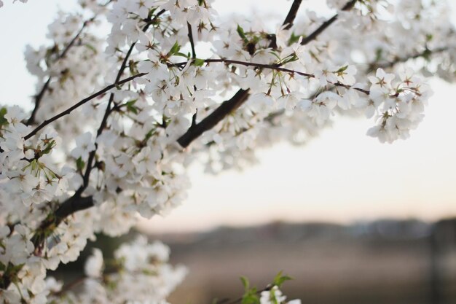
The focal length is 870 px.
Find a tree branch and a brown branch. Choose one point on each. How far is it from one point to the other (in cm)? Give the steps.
Tree branch: pixel (81, 103), depth ≈ 96.8 cm
Brown branch: pixel (105, 119), depth ≈ 108.3 cm
Difference across the image ≈ 1.7 cm
Depth difference = 108.3 - 96.8 = 11.5 cm
Distance = √(difference across the image² + depth difference²) = √(1.7² + 11.5²) = 11.6 cm
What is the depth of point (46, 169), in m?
0.972
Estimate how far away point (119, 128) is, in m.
1.090
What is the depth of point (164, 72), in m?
0.922
